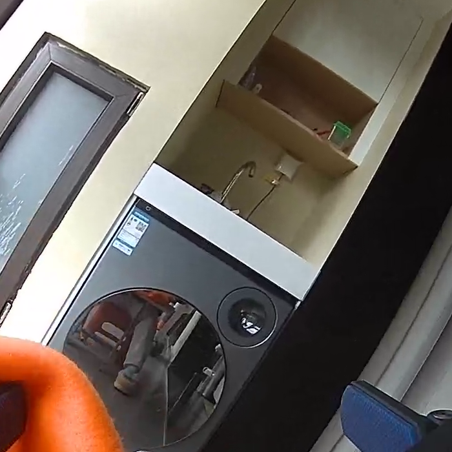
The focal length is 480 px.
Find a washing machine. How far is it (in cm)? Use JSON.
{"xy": [168, 322], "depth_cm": 151.5}
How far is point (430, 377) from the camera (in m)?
2.14
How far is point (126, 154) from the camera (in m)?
1.56
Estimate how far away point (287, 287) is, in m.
1.57
